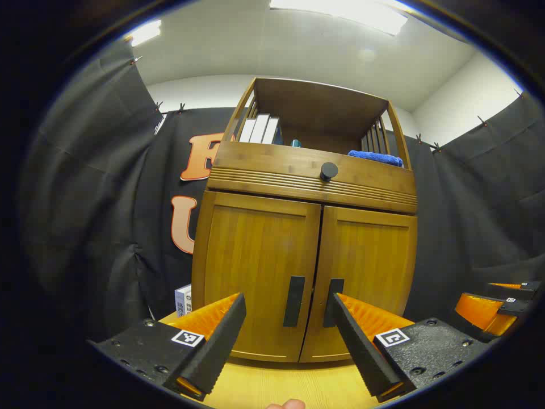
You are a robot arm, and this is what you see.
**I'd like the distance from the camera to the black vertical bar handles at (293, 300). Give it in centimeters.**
About 31.8 cm.

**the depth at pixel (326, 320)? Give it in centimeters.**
32.2 cm, roughly.

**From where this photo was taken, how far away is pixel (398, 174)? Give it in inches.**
I'd say 15.1 in.

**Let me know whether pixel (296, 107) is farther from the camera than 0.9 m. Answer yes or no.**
No

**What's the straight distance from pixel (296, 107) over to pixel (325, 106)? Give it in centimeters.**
About 12.5 cm apart.

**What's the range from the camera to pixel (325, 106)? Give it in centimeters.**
It's about 64.0 cm away.

